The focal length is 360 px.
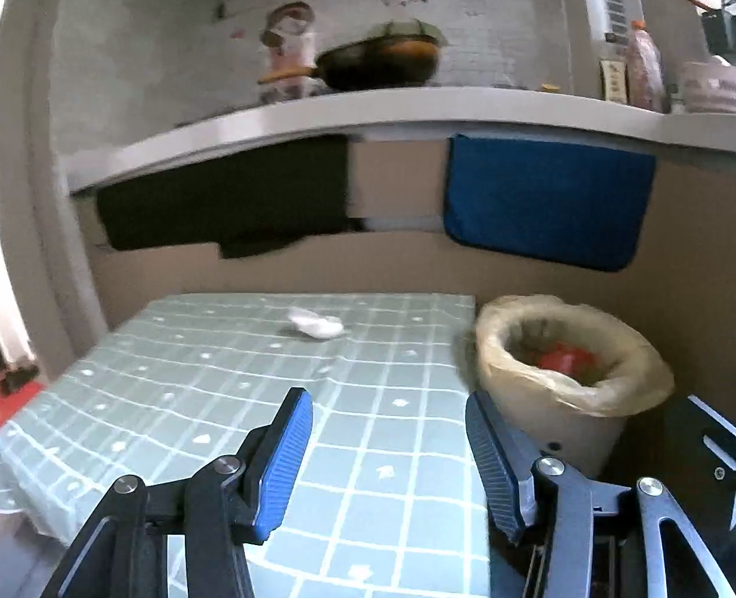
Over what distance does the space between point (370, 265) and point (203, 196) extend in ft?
1.139

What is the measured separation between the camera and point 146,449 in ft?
0.958

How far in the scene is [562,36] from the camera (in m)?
0.773

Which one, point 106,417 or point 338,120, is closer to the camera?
point 106,417

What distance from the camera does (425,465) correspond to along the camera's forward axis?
27.9cm

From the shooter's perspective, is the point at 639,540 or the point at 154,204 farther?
the point at 154,204

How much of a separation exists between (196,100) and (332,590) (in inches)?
56.31

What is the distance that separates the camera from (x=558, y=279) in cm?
56.5

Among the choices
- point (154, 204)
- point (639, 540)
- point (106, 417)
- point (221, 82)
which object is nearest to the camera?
point (639, 540)

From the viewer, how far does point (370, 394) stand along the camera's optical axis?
14.82 inches

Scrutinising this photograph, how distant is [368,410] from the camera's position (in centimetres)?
35.3

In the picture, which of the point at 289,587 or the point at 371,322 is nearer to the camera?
the point at 289,587

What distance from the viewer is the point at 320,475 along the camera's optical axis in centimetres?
27.5

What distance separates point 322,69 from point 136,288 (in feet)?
2.240

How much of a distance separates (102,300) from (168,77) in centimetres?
80.9

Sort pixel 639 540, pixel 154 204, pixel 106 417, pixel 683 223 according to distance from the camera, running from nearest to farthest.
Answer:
pixel 639 540 < pixel 106 417 < pixel 683 223 < pixel 154 204

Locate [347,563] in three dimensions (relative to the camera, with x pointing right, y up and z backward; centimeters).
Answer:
(-1.6, -18.1, -19.6)

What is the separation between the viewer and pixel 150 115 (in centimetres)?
92.3

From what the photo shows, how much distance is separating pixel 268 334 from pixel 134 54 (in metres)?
1.076

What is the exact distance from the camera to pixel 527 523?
60 millimetres

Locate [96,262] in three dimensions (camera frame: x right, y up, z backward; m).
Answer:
(-0.737, 0.097, -0.758)

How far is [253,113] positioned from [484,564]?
65.8 centimetres

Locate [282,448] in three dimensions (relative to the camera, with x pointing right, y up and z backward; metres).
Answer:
(-0.023, -0.040, -0.088)
